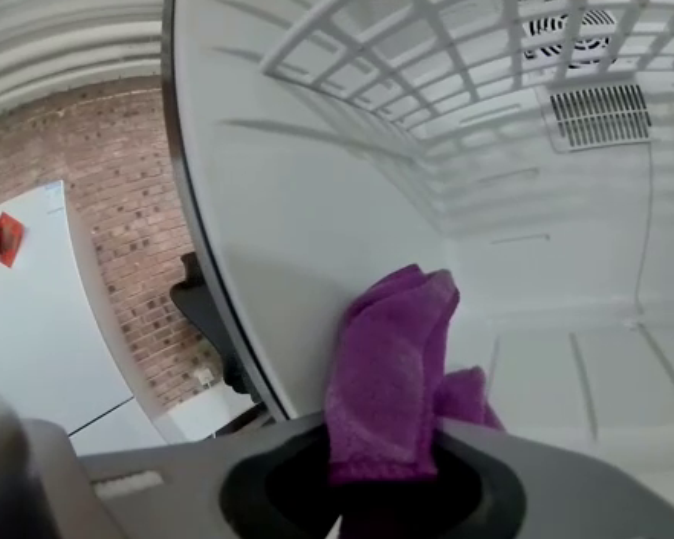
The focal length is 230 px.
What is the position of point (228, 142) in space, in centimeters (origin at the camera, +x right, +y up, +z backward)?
(-4.2, 4.8, -8.2)

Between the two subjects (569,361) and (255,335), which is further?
(569,361)

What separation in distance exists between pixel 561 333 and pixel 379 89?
0.747 feet

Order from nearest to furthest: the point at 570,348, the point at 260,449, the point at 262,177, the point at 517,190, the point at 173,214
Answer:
the point at 260,449 < the point at 262,177 < the point at 570,348 < the point at 517,190 < the point at 173,214

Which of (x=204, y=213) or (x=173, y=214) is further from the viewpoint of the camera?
(x=173, y=214)

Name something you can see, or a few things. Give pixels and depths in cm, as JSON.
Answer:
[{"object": "purple cloth", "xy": [392, 356], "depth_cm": 8.7}]

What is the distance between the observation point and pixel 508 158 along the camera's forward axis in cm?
16.4

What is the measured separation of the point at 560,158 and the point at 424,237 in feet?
0.463

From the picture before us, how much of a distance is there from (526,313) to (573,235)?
0.284ft

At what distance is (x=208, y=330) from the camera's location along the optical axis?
1018mm

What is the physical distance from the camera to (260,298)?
8.5 cm

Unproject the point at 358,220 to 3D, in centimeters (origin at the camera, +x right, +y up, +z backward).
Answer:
(1.2, 2.8, -13.0)

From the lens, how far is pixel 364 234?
0.434 ft

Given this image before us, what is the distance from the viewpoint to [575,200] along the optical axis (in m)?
0.133

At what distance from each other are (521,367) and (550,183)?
6.19 inches

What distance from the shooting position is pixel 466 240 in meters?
0.206

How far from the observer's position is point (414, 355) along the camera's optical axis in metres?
0.088

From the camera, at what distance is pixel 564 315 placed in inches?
5.91
